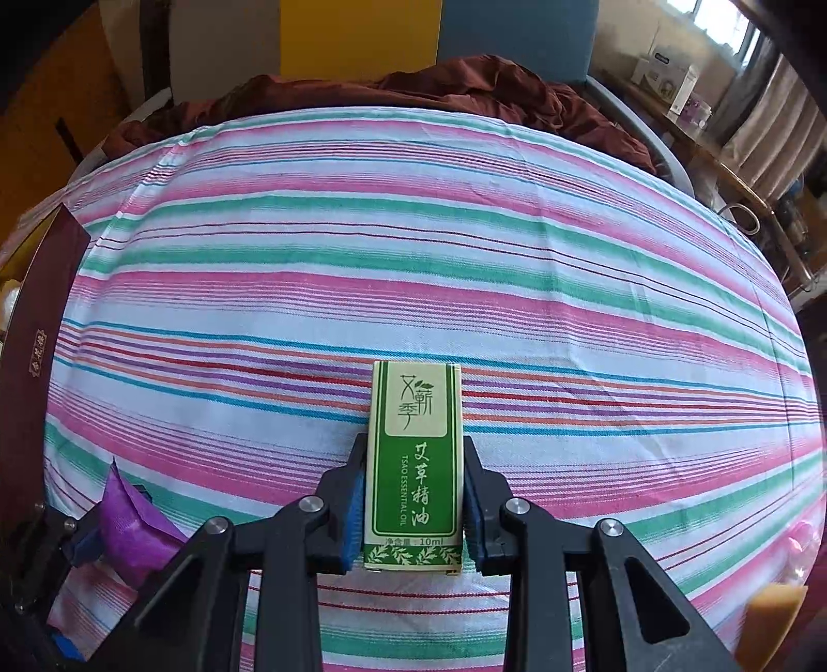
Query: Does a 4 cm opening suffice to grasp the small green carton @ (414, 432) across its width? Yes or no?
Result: Yes
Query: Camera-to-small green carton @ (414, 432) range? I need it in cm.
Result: 10 cm
